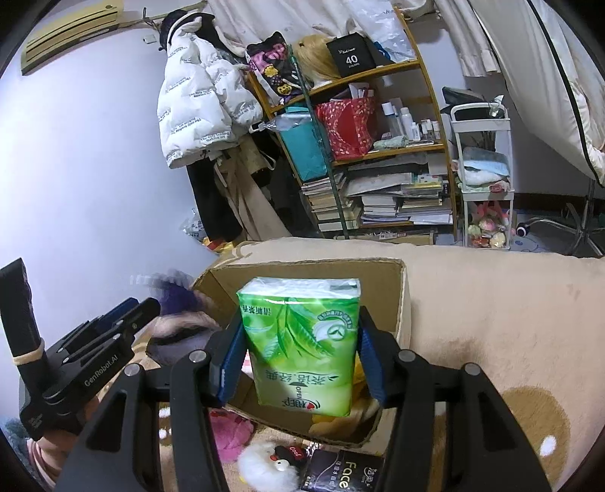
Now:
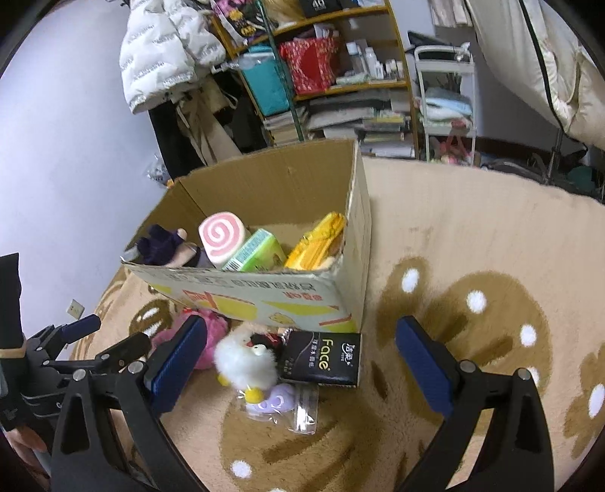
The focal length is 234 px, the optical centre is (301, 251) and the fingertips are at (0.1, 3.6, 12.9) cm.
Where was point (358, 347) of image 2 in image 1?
[379, 471]
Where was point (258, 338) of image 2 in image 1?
[282, 451]
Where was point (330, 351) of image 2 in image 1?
[352, 473]
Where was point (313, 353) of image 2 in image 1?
[335, 473]
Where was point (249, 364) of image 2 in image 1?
[271, 479]
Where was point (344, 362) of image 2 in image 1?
[364, 484]
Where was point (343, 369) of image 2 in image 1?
[362, 488]
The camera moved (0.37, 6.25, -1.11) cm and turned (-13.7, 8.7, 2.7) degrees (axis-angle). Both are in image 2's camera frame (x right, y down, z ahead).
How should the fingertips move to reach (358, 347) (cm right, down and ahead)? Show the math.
In image 1: (379, 471)
Lens distortion: too large to triangulate
Depth ≈ 17.3 cm
Right of the camera ≈ 4.6 cm
Down from the camera ≈ 7.8 cm
From the fingertips = (right, down, depth) − fingertips = (4.6, 7.8, 17.3) − (0.1, 3.6, 12.9) = (4.5, 4.2, 4.4) cm
Is that point where the fingertips would close? no
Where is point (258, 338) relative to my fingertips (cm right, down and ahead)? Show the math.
In image 1: (282, 451)
Lens distortion: too large to triangulate
Depth ≈ 19.7 cm
Right of the camera ≈ -3.9 cm
Down from the camera ≈ 7.8 cm
From the fingertips = (right, down, depth) − fingertips = (-3.9, 7.8, 19.7) − (0.1, 3.6, 12.9) = (-4.0, 4.2, 6.8) cm
Is that point where the fingertips would close? no
